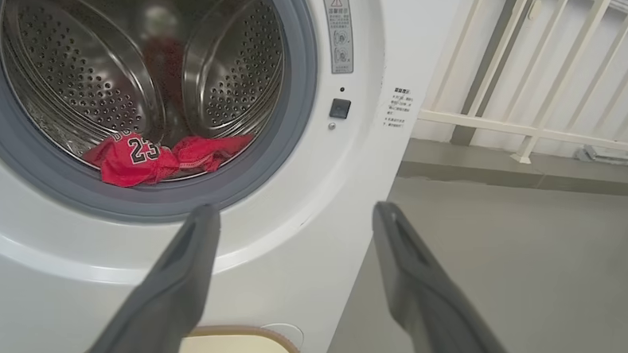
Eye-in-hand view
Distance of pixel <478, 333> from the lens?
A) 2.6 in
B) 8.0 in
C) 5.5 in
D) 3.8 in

A

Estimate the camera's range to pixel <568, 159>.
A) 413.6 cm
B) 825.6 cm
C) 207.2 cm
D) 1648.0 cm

C

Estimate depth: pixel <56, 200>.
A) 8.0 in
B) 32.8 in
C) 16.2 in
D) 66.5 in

C

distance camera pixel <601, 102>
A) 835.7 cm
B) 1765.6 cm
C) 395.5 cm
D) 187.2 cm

D

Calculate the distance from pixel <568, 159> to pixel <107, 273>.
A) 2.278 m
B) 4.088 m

A

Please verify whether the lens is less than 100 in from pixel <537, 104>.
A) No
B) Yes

B

